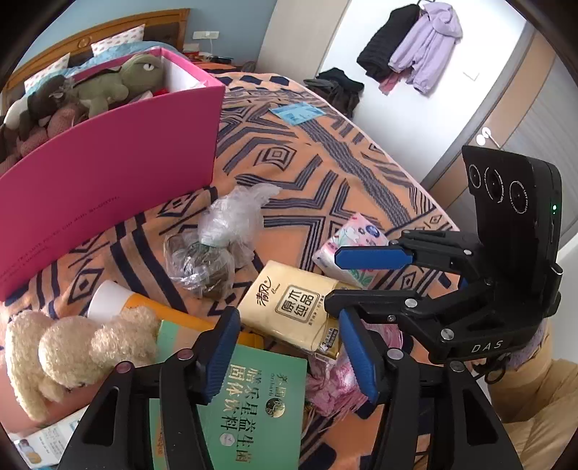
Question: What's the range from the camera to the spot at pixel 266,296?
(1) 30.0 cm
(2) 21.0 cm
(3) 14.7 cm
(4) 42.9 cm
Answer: 3

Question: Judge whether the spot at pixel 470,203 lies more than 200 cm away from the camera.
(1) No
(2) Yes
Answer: 1

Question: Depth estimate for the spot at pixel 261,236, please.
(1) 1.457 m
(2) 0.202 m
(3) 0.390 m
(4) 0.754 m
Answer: 2

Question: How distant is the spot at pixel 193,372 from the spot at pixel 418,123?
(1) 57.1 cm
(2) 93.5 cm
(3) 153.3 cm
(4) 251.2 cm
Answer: 3

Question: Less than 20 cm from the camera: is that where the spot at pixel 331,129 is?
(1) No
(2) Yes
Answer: 1

